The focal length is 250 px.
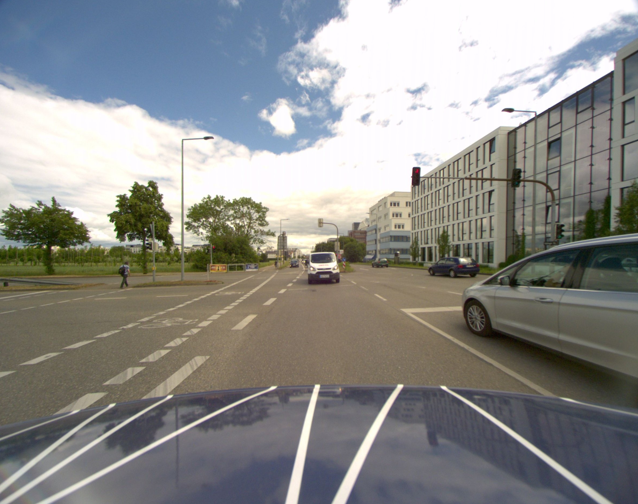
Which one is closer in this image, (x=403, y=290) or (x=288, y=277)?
(x=403, y=290)

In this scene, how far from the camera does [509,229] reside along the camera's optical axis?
32.9 metres

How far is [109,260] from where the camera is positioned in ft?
192

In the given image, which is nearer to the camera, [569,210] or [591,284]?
[591,284]

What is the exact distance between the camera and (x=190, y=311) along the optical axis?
8242 mm

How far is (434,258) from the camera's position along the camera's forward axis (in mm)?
47787

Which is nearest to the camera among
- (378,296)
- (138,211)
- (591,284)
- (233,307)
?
(591,284)

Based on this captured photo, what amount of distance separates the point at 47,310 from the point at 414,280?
18.6 meters

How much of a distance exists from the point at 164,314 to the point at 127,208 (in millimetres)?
27395

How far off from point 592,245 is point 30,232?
5864 cm

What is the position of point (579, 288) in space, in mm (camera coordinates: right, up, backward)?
(3038, -434, -2861)

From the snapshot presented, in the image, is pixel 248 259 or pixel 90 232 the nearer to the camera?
pixel 90 232

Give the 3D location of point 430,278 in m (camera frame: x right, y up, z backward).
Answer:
(7.86, -1.88, -17.37)

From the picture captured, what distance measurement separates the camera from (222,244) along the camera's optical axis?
36.4m

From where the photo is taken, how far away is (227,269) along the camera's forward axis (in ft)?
95.8

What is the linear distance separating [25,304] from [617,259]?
19.7 m

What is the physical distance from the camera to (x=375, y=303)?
8592 millimetres

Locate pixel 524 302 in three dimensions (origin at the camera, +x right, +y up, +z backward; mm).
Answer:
(2962, -731, -3535)

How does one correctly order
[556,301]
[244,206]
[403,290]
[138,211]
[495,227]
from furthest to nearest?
[244,206] → [495,227] → [138,211] → [403,290] → [556,301]

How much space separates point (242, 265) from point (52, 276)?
20.4m

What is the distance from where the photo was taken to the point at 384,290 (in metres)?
11.8

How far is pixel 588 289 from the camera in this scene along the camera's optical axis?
9.44 feet

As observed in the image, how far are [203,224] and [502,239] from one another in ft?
161
